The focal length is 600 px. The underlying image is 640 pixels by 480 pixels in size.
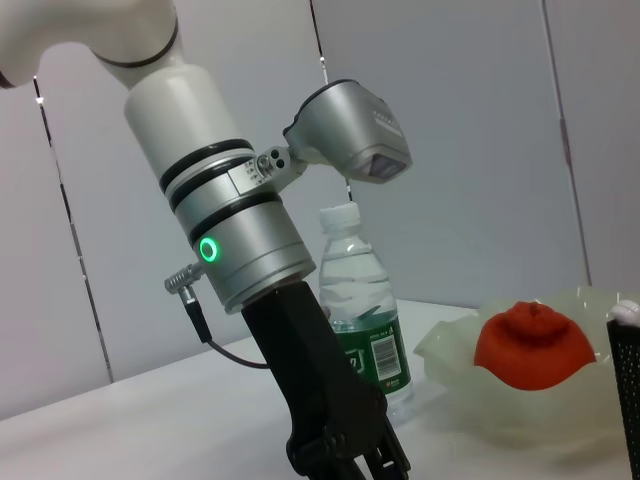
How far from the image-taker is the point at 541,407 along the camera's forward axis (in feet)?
1.284

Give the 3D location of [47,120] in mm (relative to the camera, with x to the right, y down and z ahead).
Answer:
(-356, -154, 781)

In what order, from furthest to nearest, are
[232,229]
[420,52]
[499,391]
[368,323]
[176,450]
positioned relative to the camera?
[420,52] > [176,450] > [368,323] > [499,391] > [232,229]

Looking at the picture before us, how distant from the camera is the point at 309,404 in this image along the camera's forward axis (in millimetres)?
321

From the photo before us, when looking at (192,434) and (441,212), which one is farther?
(441,212)

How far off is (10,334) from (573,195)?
0.679 meters

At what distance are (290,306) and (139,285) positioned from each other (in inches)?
21.94

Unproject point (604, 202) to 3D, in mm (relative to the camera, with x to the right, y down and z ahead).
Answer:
(267, -37, 588)

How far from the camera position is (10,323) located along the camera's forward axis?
763 mm

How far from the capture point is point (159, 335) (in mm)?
845

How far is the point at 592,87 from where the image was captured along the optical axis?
570 mm

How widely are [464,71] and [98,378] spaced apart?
605 millimetres

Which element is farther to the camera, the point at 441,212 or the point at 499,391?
the point at 441,212

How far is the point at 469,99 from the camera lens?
2.302 ft

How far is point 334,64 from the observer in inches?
36.06

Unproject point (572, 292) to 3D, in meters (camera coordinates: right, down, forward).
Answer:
(0.220, 0.046, 0.548)

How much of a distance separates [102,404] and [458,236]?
0.476 m

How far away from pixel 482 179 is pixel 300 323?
450 millimetres

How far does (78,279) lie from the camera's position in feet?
2.617

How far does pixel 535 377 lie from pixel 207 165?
0.916ft

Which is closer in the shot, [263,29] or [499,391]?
[499,391]

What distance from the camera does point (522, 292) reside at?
2.314 feet

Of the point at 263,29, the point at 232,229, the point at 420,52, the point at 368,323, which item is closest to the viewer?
the point at 232,229
